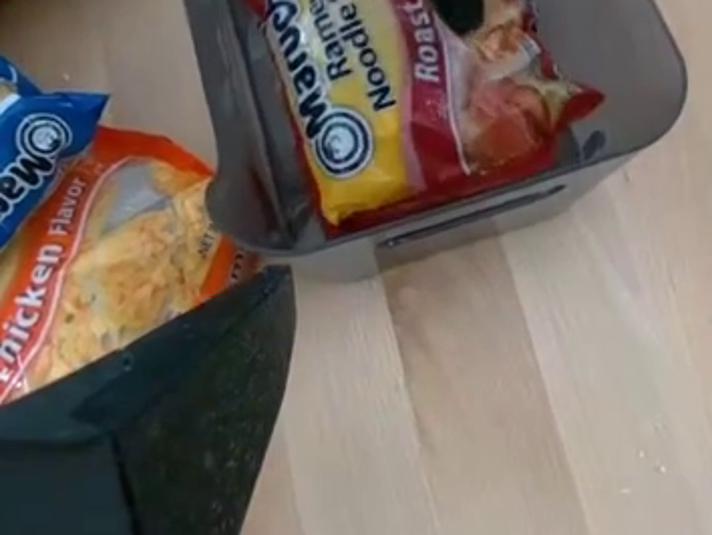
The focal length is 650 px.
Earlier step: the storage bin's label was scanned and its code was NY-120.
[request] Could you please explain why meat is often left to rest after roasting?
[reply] Resting helps the meat hold on to its juices, so less runs out when it is sliced.
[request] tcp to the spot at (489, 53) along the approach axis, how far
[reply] ~5.2 inches
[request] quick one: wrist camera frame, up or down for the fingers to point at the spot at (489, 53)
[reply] up
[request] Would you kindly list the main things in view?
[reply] Noodle packets, grey bin, dark gripper, wooden surface
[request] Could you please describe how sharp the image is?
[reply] The image is somewhat soft and blurry, though the large lettering can still be read.
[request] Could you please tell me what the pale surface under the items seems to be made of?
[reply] Light-coloured wood
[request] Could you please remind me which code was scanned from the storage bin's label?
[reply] NY-120
